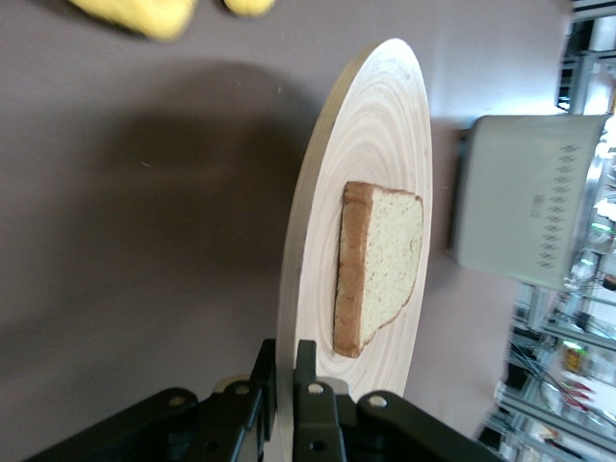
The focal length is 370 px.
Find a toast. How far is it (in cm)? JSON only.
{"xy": [385, 260], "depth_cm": 25.9}
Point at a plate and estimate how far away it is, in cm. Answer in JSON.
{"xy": [379, 144], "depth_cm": 25.6}
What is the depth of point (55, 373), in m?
0.198
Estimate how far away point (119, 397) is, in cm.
22.7
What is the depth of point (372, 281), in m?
0.246
